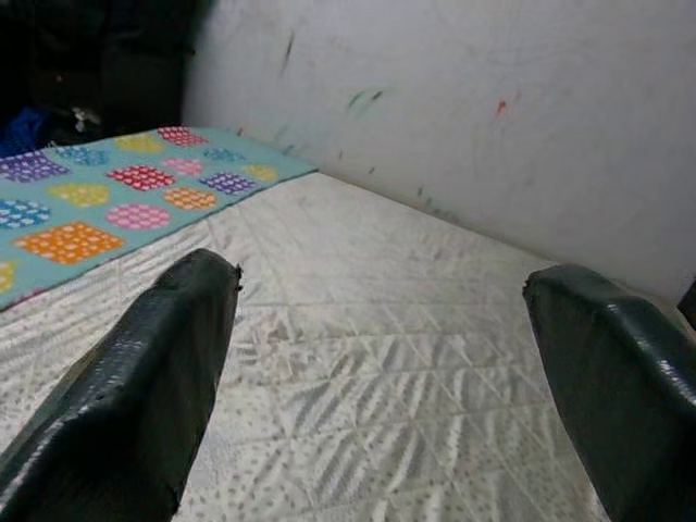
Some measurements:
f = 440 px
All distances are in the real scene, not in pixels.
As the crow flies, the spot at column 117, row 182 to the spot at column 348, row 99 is 737mm.
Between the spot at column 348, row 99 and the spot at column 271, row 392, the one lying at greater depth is the spot at column 348, row 99.
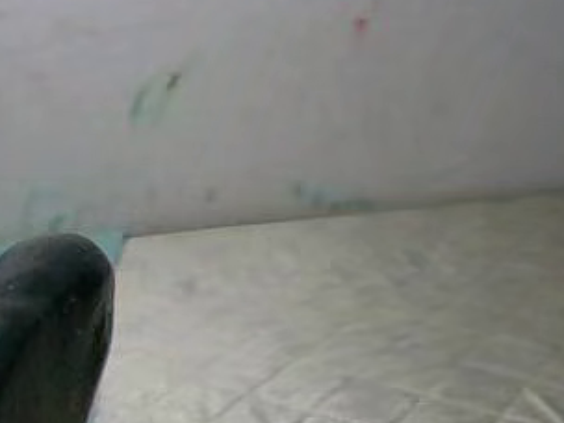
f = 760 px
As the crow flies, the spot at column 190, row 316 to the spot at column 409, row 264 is 379mm.
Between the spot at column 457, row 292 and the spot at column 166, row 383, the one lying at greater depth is the spot at column 457, row 292.
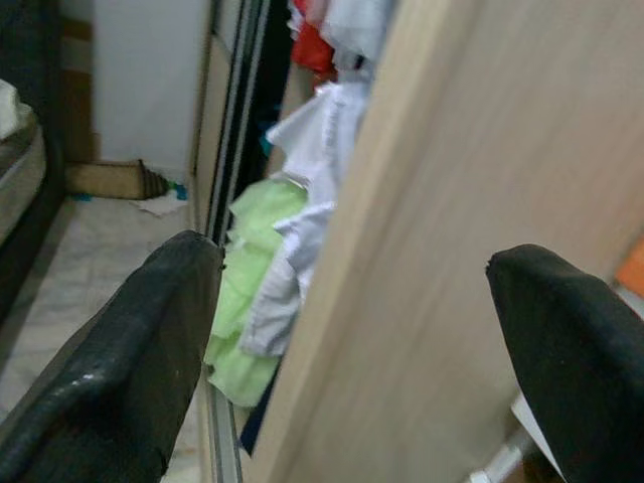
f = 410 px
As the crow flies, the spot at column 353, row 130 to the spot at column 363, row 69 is 91mm.
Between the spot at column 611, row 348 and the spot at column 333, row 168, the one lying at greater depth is the spot at column 333, row 168.
